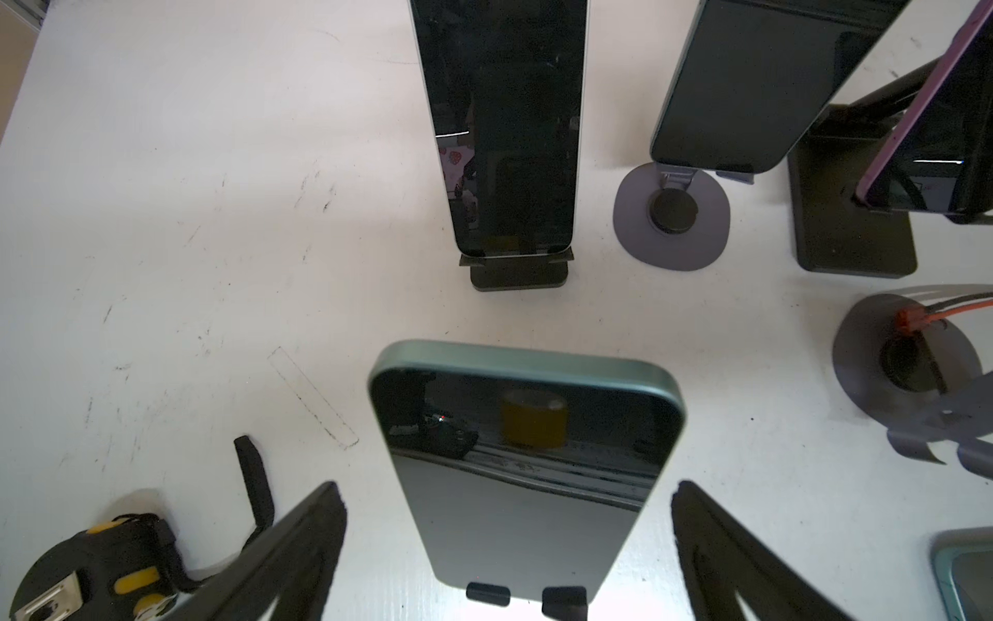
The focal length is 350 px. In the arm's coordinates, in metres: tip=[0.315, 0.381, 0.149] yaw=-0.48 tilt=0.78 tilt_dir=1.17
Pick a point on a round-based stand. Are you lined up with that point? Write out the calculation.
Round-based stand: pixel (670, 203)
Where the gripper would land if it went straight down: (506, 496)
Offset right in the picture ≈ 0.111 m
Offset up in the picture ≈ 0.159 m
Picture right, in the arm's axes = (cos(yaw), sin(yaw)) = (cos(-0.48), sin(-0.48)) = (0.887, -0.462)
Picture up, in the arm's axes = (-sin(yaw), cos(yaw)) = (0.462, 0.887)
Move = offset right · picture right + offset up · picture up = 0.111 · (0.887, -0.462) + 0.159 · (0.462, 0.887) = (0.172, 0.090) m
Target = tip + move = (0.315, 0.381) + (0.172, 0.090) = (0.487, 0.471) m
Distance to move = √(0.172² + 0.090²) = 0.194 m
Lined up (within 0.02 m)? 0.194 ≥ 0.02, so no
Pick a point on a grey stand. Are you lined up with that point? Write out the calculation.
Grey stand: pixel (494, 277)
Where the gripper would land if it went straight down: (506, 496)
Offset right in the picture ≈ -0.018 m
Offset up in the picture ≈ 0.110 m
Picture right, in the arm's axes = (cos(yaw), sin(yaw)) = (cos(-0.48), sin(-0.48)) = (0.887, -0.462)
Picture up, in the arm's axes = (-sin(yaw), cos(yaw)) = (0.462, 0.887)
Move = offset right · picture right + offset up · picture up = -0.018 · (0.887, -0.462) + 0.110 · (0.462, 0.887) = (0.035, 0.106) m
Target = tip + move = (0.315, 0.381) + (0.035, 0.106) = (0.350, 0.487) m
Distance to move = √(0.035² + 0.106²) = 0.112 m
Lined up (within 0.02 m)? 0.112 ≥ 0.02, so no
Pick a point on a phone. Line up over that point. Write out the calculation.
Phone: pixel (501, 53)
Where the gripper would land if it went straight down: (506, 496)
Offset right in the picture ≈ -0.002 m
Offset up in the picture ≈ 0.155 m
Picture right, in the arm's axes = (cos(yaw), sin(yaw)) = (cos(-0.48), sin(-0.48)) = (0.887, -0.462)
Picture up, in the arm's axes = (-sin(yaw), cos(yaw)) = (0.462, 0.887)
Move = offset right · picture right + offset up · picture up = -0.002 · (0.887, -0.462) + 0.155 · (0.462, 0.887) = (0.070, 0.138) m
Target = tip + move = (0.315, 0.381) + (0.070, 0.138) = (0.385, 0.519) m
Distance to move = √(0.070² + 0.138²) = 0.155 m
Lined up already (within 0.02 m)? 0.155 ≥ 0.02, so no
